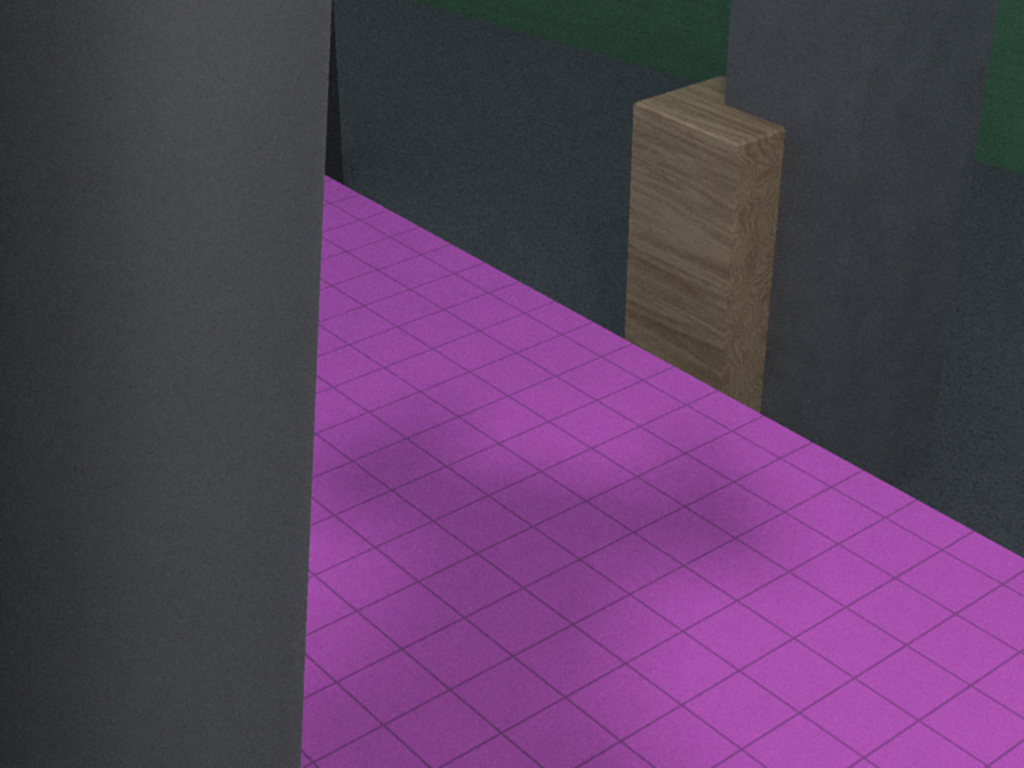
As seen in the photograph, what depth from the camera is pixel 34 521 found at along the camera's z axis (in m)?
0.250

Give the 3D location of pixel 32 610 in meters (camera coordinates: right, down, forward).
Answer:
(-0.074, 0.035, 0.256)

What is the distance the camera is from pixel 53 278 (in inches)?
9.32

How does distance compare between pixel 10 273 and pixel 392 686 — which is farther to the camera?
pixel 392 686

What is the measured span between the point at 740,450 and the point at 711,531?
77mm

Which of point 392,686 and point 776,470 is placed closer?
point 392,686

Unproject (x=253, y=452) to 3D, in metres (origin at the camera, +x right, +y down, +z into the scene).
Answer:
(-0.040, 0.011, 0.257)

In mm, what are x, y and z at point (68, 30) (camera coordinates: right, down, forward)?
(-60, -48, 225)

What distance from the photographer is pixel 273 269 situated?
0.249 metres

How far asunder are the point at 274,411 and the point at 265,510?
1.7cm

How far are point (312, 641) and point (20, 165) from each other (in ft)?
1.724

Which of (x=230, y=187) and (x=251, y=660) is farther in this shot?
(x=251, y=660)

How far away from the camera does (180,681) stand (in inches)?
10.33

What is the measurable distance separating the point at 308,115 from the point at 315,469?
0.618 metres

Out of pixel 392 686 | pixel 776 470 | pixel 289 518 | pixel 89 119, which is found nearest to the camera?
pixel 89 119

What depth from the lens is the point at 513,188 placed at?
3.473 m

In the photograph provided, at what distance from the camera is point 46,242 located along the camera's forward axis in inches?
9.26

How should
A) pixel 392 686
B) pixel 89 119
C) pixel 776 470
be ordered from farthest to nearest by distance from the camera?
pixel 776 470 → pixel 392 686 → pixel 89 119

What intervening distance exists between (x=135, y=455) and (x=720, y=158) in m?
2.014

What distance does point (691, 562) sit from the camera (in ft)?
2.584

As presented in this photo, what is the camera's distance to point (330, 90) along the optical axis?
10.929ft

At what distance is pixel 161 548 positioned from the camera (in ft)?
0.830

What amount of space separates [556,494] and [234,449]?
1.932 ft
